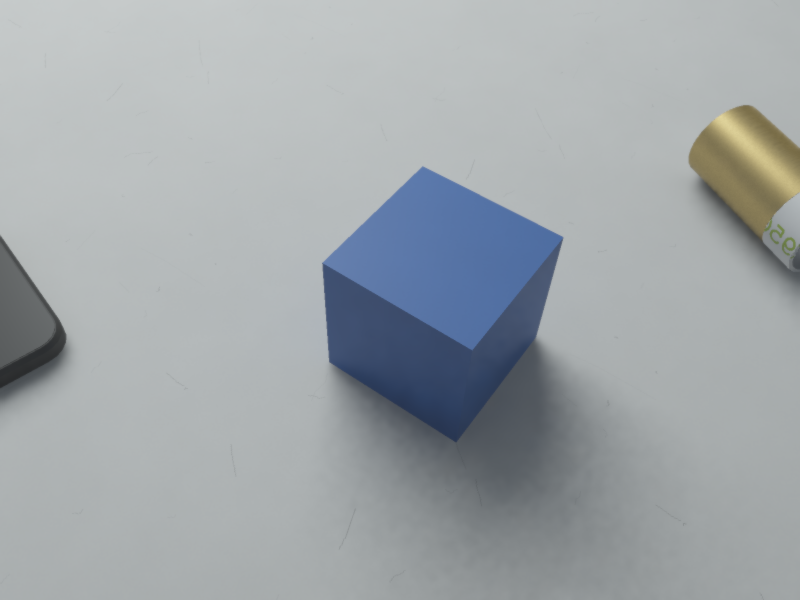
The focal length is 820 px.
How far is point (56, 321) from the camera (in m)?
0.277
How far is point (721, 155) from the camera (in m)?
0.315
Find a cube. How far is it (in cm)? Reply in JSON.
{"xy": [437, 299], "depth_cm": 23.2}
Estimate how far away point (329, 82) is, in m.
0.375
